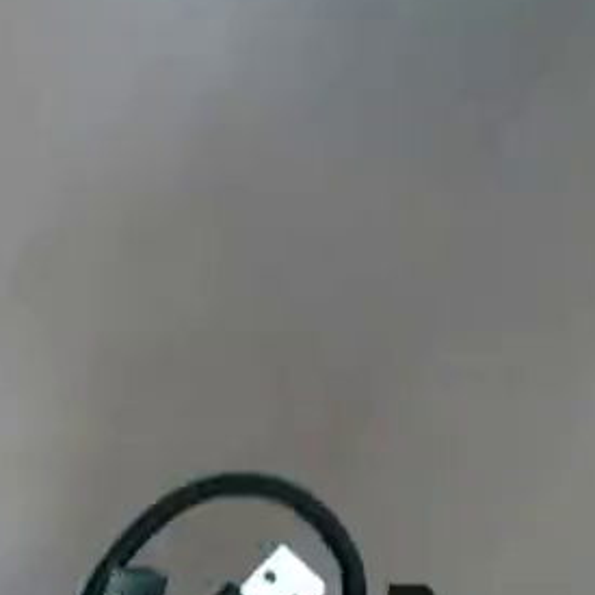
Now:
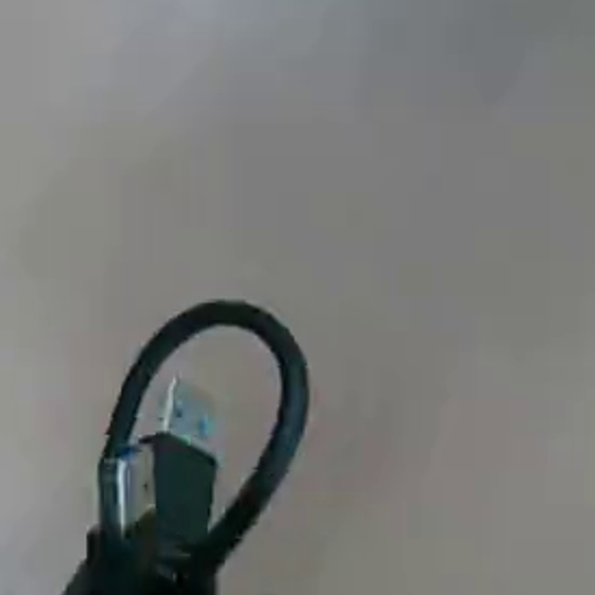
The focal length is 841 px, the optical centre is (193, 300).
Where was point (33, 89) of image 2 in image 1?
[27, 126]
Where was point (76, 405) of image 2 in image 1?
[60, 444]
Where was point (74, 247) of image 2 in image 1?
[63, 286]
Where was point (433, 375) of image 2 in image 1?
[421, 425]
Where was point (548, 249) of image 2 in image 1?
[539, 304]
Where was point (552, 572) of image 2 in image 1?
out of view
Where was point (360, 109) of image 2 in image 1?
[355, 157]
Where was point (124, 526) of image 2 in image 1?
out of view
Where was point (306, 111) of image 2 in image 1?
[301, 157]
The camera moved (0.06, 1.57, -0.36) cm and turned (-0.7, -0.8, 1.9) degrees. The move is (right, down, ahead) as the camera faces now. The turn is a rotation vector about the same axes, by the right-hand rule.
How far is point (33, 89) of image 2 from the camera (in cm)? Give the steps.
In image 1: (27, 126)
Lens distortion: small
Corrected for the turn = (27, 126) rotated by (0.7, 0.8, -1.9) degrees = (33, 121)
Shift in y = 121 − 89 = 32 px
Pixels from centre = 121 − 300 = -179 px
Depth = (focal length × move down − pixels from centre × move ahead) / shift = (841 × 1.57 − (-179) × (-0.36)) / 32 = (1320.37 − 64.44) / 32 = 1255.93 / 32 = 39.2 cm
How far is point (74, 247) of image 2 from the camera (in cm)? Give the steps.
In image 1: (63, 286)
Lens distortion: small
Corrected for the turn = (63, 286) rotated by (0.7, 0.8, -1.9) degrees = (74, 280)
Shift in y = 280 − 247 = 33 px
Pixels from centre = 280 − 300 = -20 px
Depth = (focal length × move down − pixels from centre × move ahead) / shift = (841 × 1.57 − (-20) × (-0.36)) / 33 = (1320.37 − 7.2) / 33 = 1313.17 / 33 = 39.8 cm
